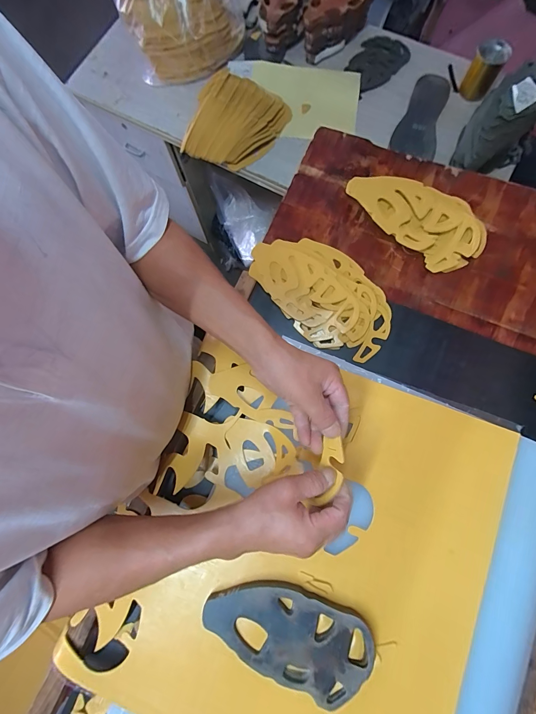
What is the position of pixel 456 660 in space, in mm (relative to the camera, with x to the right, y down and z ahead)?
(246, 396, 414)

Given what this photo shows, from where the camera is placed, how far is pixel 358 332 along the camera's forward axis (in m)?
0.56

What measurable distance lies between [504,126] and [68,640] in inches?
46.09

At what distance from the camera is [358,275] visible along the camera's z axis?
58.7 cm

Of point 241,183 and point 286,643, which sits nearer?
point 286,643

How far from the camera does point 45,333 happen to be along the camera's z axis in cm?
23.1

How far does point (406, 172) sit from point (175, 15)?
667mm

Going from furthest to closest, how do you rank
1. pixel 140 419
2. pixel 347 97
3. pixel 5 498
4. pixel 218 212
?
1. pixel 218 212
2. pixel 347 97
3. pixel 140 419
4. pixel 5 498

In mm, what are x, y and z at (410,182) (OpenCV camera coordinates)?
(276, -338, 614)

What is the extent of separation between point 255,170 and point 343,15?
44.6cm

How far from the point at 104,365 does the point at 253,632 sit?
1.375 feet

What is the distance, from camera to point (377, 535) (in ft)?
1.55

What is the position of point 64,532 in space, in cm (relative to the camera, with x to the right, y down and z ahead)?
(-19.3, 16.6, 30.0)

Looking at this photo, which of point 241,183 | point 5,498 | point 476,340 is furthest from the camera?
point 241,183

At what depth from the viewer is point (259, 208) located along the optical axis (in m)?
1.17

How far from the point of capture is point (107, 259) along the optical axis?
30.4cm

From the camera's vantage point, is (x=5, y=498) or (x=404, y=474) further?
(x=404, y=474)

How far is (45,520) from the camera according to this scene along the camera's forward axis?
0.875 feet

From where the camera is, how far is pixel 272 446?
0.51m

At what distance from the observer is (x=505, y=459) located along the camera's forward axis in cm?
47.9

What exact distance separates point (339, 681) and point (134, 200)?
0.64 meters

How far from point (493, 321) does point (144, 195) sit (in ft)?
1.91

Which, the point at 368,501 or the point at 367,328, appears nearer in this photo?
the point at 368,501
